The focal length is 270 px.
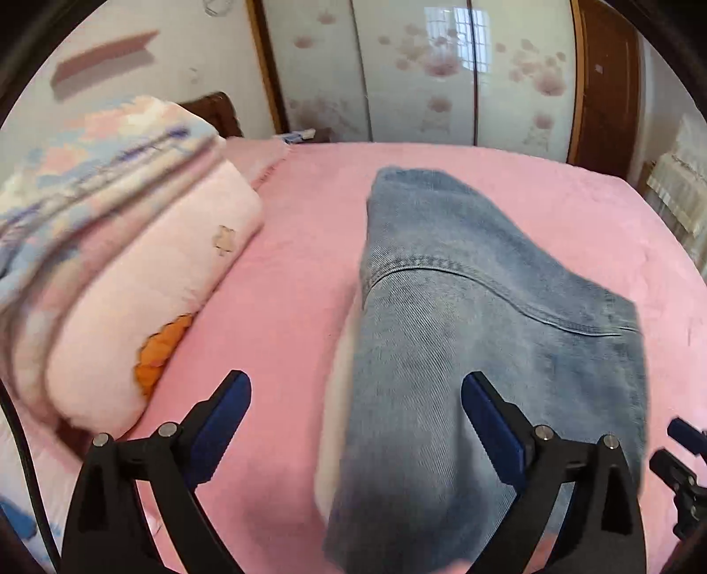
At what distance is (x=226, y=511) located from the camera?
241 millimetres

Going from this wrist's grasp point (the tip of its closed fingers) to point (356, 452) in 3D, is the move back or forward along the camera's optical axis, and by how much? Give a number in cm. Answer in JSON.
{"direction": "back", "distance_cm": 2.1}

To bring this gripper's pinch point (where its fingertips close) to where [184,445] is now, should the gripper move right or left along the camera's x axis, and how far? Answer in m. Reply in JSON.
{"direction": "left", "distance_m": 0.048}

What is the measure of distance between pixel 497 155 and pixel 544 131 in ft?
2.576

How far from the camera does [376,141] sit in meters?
1.609

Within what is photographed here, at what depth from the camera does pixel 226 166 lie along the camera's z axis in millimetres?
534

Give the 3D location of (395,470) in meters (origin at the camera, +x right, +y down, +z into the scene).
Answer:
(0.019, 0.074, 0.099)

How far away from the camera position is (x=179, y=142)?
37.8cm

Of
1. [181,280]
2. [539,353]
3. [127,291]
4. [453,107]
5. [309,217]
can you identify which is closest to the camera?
[539,353]

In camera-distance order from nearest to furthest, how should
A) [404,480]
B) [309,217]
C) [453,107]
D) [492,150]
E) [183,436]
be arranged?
[183,436], [404,480], [309,217], [492,150], [453,107]

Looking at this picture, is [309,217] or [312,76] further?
[312,76]

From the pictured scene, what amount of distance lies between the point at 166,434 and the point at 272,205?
2.694 ft

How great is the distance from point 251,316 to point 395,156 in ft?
2.811

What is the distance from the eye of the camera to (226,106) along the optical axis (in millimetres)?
1022

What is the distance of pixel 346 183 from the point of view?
0.825 metres

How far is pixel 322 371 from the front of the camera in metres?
0.380

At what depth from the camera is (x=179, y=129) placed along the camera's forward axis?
1.251ft

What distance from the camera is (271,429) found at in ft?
1.063

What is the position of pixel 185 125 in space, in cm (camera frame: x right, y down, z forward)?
(-34.0, -35.6, 39.5)

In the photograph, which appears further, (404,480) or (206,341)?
(206,341)

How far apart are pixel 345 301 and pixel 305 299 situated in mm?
75

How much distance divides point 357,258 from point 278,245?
0.670ft

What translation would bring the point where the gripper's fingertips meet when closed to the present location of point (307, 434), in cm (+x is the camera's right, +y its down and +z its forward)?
(-5.6, 13.9, 18.5)

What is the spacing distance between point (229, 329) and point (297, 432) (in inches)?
9.25

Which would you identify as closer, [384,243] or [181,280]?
[384,243]

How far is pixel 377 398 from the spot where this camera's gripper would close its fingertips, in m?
0.019

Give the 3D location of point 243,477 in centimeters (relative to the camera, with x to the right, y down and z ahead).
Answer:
(-14.0, 23.1, 27.7)
